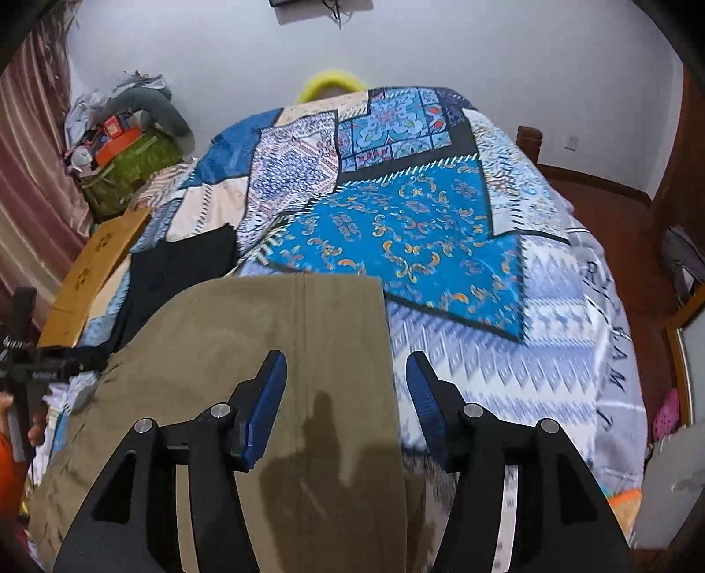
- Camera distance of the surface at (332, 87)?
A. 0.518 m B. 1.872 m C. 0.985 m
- C. 0.985 m
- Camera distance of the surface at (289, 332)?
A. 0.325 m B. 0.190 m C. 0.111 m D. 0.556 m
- B. 0.190 m
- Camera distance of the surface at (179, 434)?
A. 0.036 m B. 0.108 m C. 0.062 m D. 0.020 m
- C. 0.062 m
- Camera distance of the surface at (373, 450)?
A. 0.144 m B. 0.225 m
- A. 0.144 m
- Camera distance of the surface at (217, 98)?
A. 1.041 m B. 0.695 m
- A. 1.041 m
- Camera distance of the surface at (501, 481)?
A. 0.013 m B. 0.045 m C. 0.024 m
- B. 0.045 m
